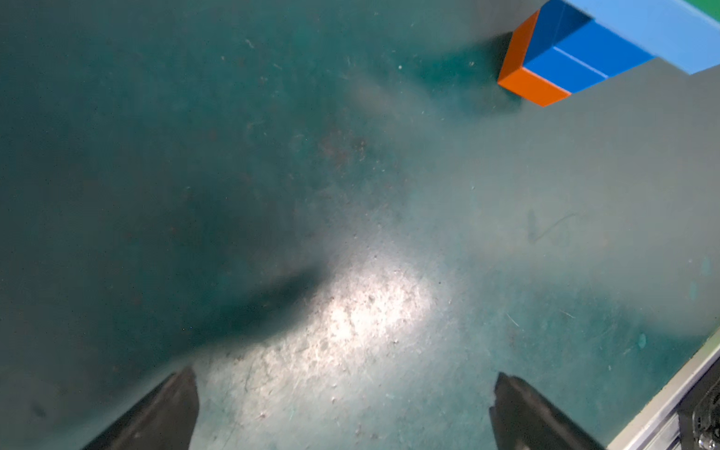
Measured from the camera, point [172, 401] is 7.9 centimeters away.
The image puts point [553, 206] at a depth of 19.6 centimeters.
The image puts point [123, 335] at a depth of 10.3 centimeters.
